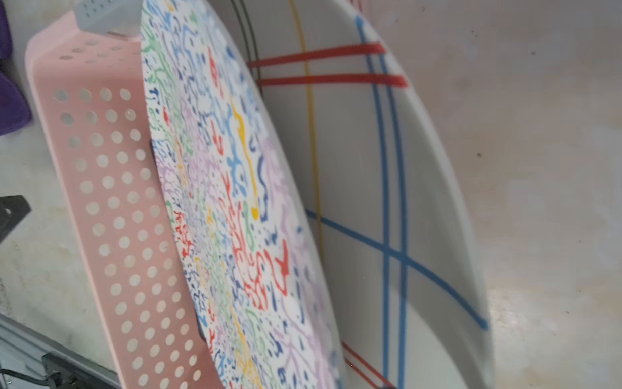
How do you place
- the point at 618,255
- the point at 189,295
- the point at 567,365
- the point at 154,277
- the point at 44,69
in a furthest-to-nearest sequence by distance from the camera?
the point at 189,295 > the point at 154,277 > the point at 44,69 > the point at 567,365 > the point at 618,255

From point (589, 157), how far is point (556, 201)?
0.075ft

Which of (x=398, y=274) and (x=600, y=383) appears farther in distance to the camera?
(x=600, y=383)

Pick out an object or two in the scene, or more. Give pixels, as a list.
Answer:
- striped plate (367, 143)

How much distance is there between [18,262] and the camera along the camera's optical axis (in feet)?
1.552

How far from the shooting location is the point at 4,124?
382 mm

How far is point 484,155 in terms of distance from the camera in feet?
0.594

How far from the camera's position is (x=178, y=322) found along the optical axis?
0.302 metres

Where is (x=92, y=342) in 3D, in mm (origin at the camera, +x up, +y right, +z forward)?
(-182, -288, 432)

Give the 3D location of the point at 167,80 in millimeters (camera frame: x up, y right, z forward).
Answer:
(48, -66, 154)

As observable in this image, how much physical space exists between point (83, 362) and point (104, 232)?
32.0cm

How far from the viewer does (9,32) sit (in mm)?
350

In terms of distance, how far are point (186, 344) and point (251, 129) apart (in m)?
0.277

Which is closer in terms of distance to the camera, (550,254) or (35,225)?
(550,254)

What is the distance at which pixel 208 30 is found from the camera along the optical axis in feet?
0.333

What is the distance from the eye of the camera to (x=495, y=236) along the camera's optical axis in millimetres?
188

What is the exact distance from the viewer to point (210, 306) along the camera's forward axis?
194 millimetres

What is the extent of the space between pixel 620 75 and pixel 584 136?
2.6cm
